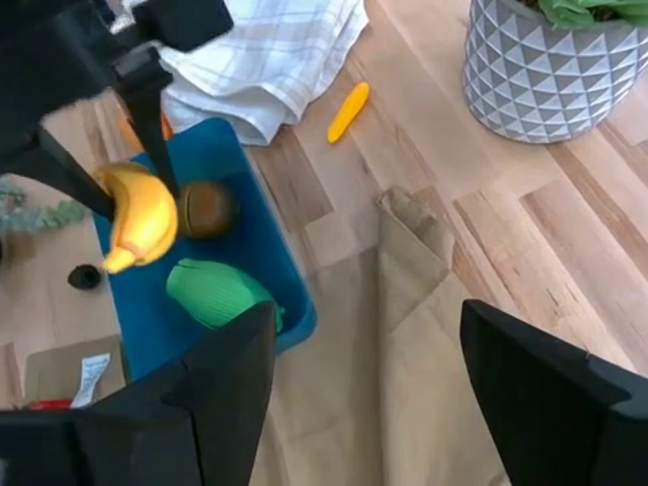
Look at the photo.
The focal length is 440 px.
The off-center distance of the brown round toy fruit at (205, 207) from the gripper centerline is 11.0 cm left.
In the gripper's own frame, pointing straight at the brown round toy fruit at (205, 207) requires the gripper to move down.
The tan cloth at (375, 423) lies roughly 23.4 cm from the fingertips.
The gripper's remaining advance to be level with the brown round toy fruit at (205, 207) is 23.3 cm.
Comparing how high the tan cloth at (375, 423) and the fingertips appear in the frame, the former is lower.
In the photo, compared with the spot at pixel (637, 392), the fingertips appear higher.
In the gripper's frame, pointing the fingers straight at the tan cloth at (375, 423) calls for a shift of 2.0 cm right and 17.5 cm down.
